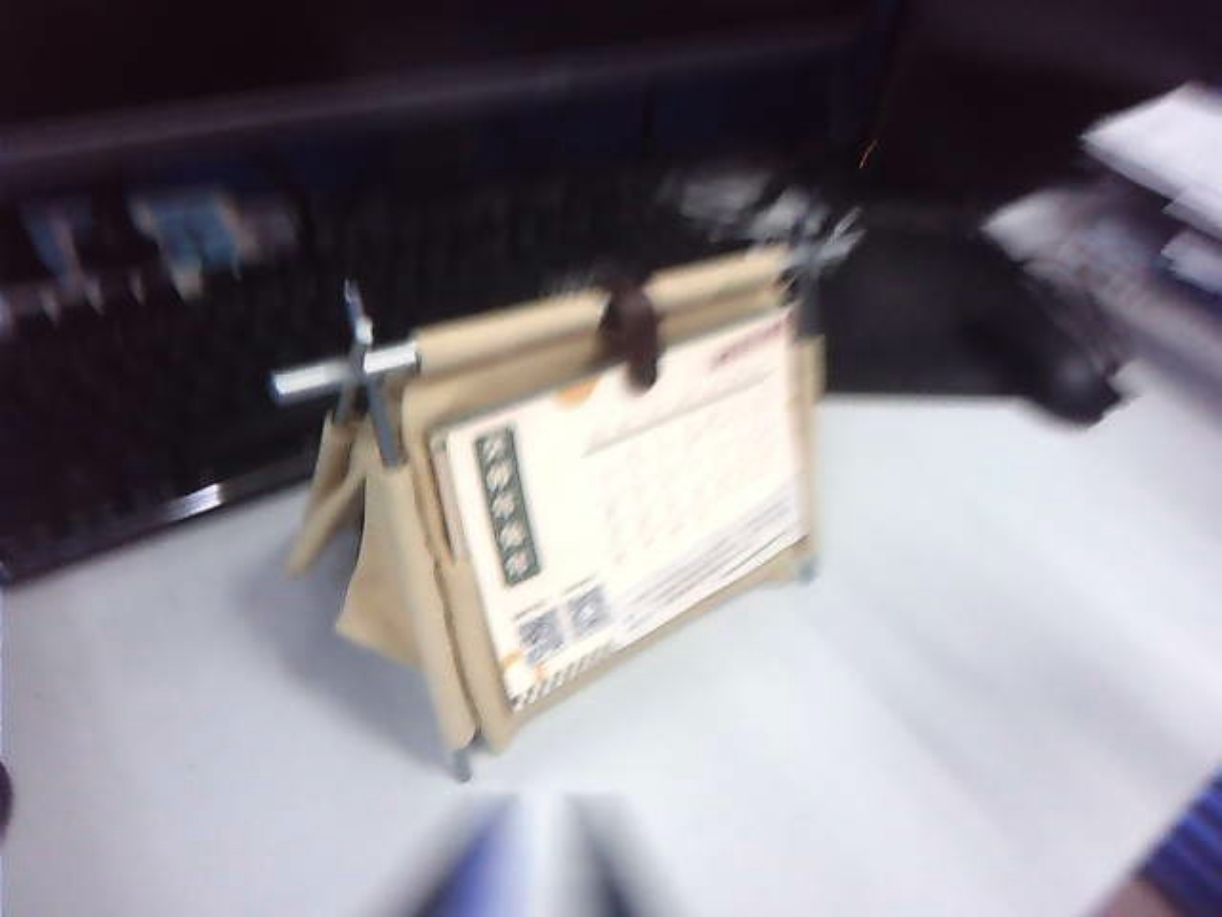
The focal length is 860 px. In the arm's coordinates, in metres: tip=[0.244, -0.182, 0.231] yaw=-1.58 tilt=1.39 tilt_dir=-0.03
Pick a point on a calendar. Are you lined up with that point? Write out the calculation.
Calendar: at (392, 595)
Where the gripper would land, going straight down: below the image
Offset right in the image: about -0.057 m
Offset up in the image: about 0.152 m
Image right, in the arm's axes = (cos(yaw), sin(yaw)) = (cos(-1.58), sin(-1.58)) = (-0.009, -1.000)
Image up, in the arm's axes = (-sin(yaw), cos(yaw)) = (1.000, -0.009)
Move = offset right * image right + offset up * image up = -0.057 * (-0.009, -1.000) + 0.152 * (1.000, -0.009) = (0.153, 0.056) m
Target = tip + move = (0.244, -0.182) + (0.153, 0.056) = (0.397, -0.126) m
Length of the move = sqrt(0.153^2 + 0.056^2) = 0.163 m
Lined up (within 0.02 m)? 0.163 >= 0.02, so no
